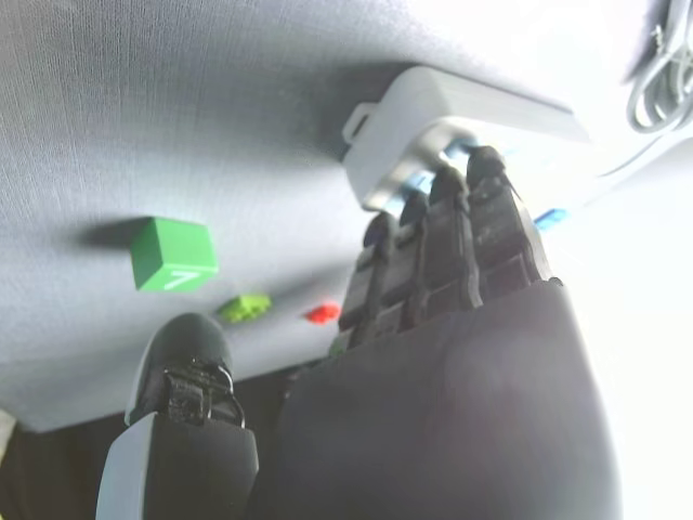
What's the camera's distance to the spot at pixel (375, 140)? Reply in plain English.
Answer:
From where the picture was taken, the spot at pixel (375, 140) is about 225 millimetres away.
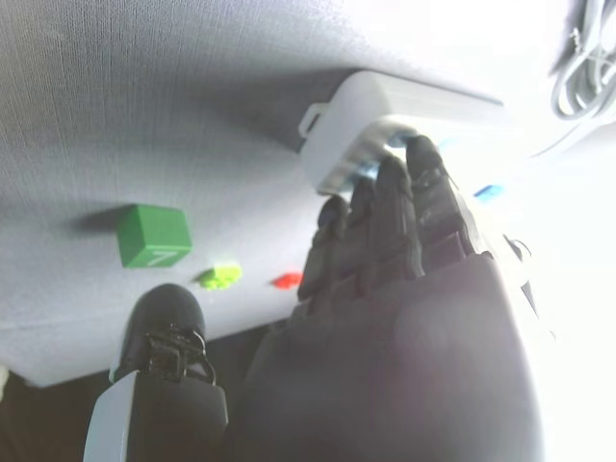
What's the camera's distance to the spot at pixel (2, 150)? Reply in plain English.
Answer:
From where the picture was taken, the spot at pixel (2, 150) is about 148 millimetres away.
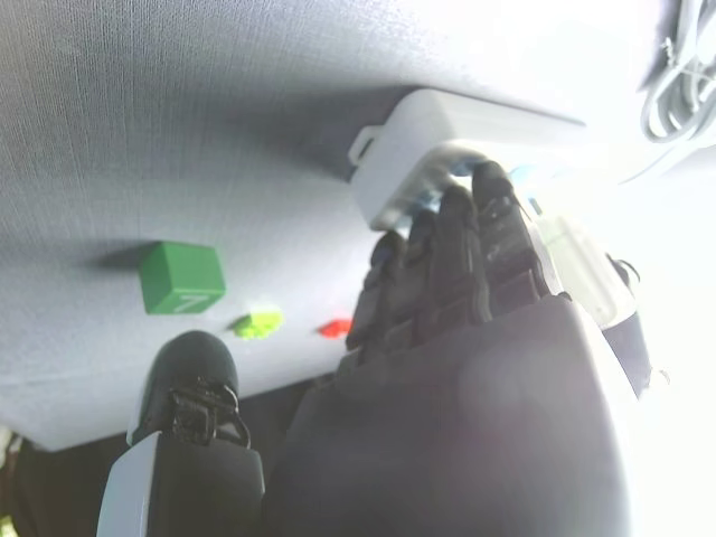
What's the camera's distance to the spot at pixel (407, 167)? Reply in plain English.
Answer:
From where the picture was taken, the spot at pixel (407, 167) is about 207 millimetres away.
